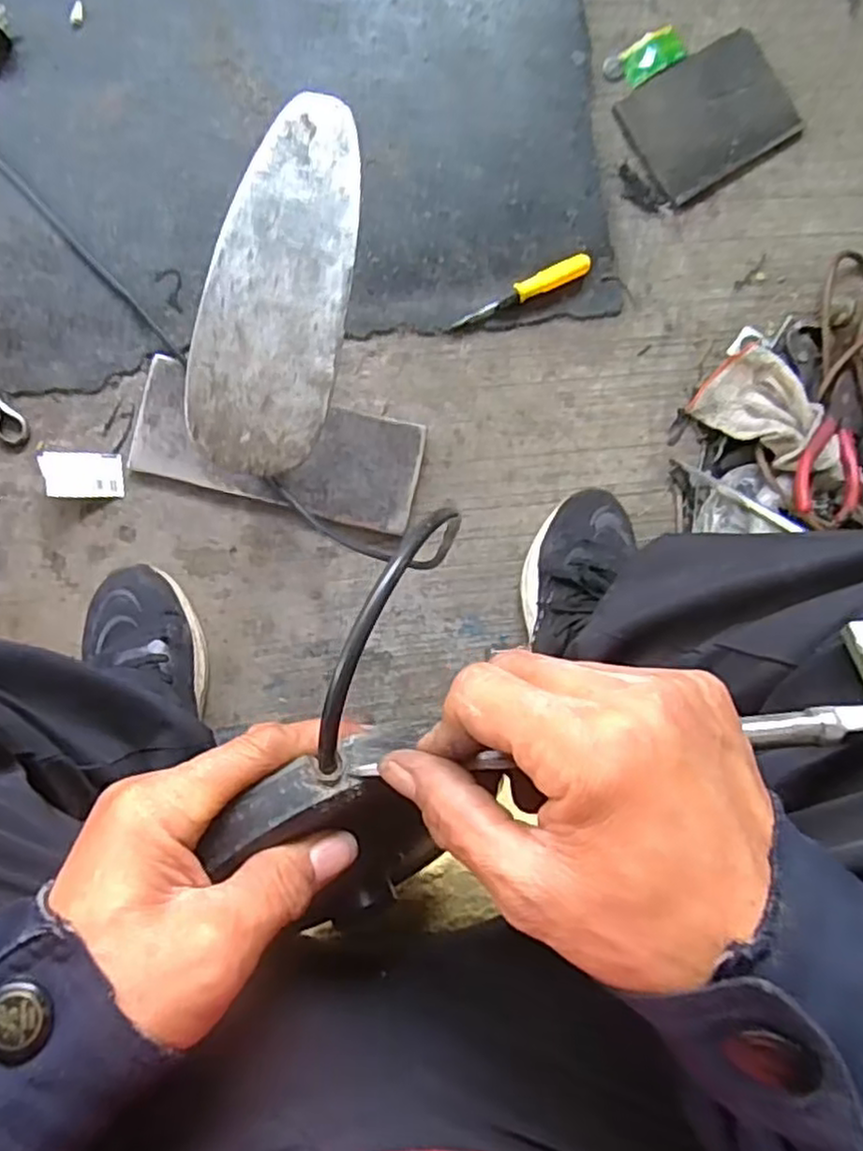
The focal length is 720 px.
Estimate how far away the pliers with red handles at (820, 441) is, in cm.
62.5
